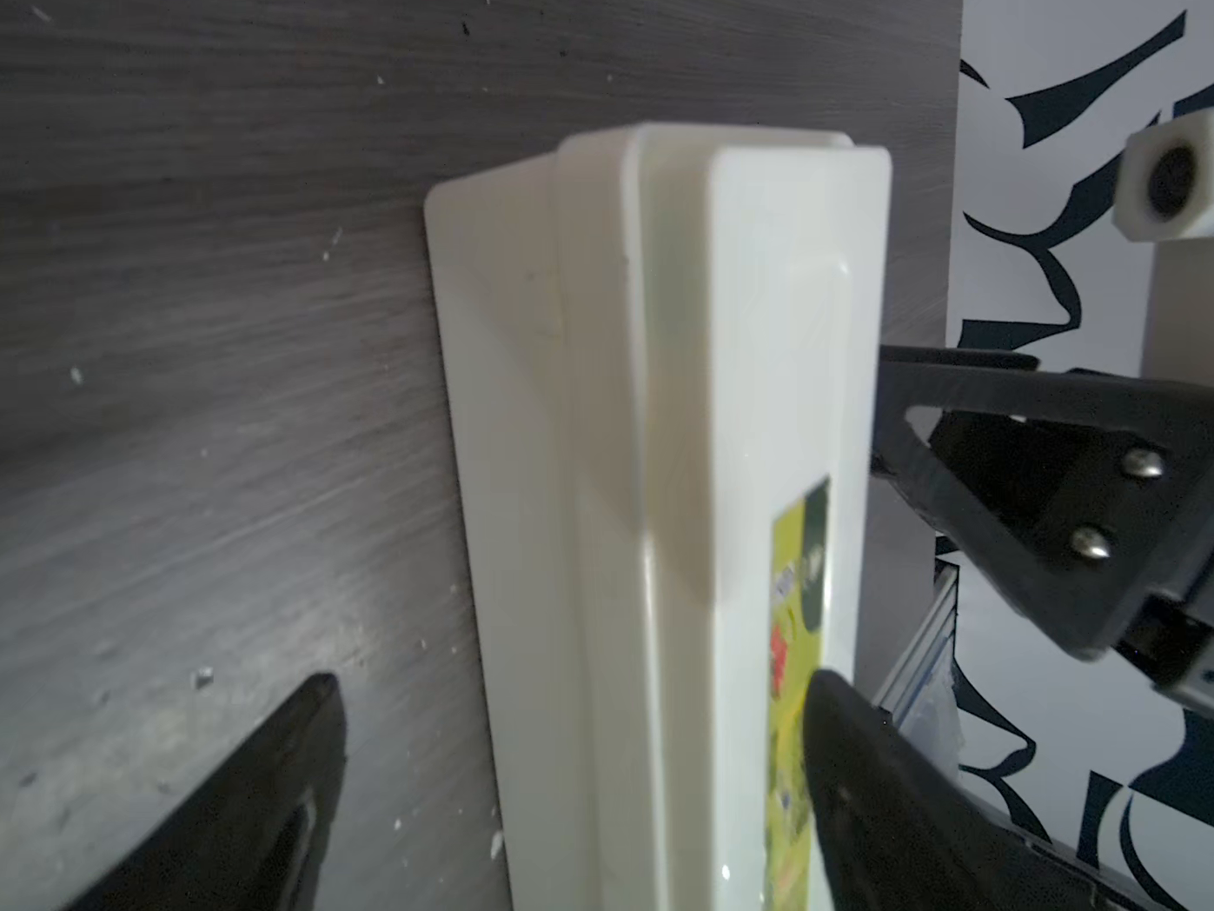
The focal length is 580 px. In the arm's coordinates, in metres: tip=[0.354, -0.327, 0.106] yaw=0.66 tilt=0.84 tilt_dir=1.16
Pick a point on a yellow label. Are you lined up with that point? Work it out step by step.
Yellow label: pixel (799, 529)
Going straight down, the gripper lands at: (337, 558)
Error right in the picture ≈ 0.064 m
Error up in the picture ≈ 0.015 m
Picture right, in the arm's axes = (cos(yaw), sin(yaw)) = (cos(0.66), sin(0.66)) = (0.790, 0.613)
Picture up, in the arm's axes = (-sin(yaw), cos(yaw)) = (-0.613, 0.790)
Move = error right × picture right + error up × picture up = 0.064 × (0.790, 0.613) + 0.015 × (-0.613, 0.790) = (0.041, 0.051) m
Goal = tip + move = (0.354, -0.327) + (0.041, 0.051) = (0.395, -0.276) m
Length of the move = √(0.041² + 0.051²) = 0.065 m
Lined up (within 0.02 m)? 0.065 ≥ 0.02, so no
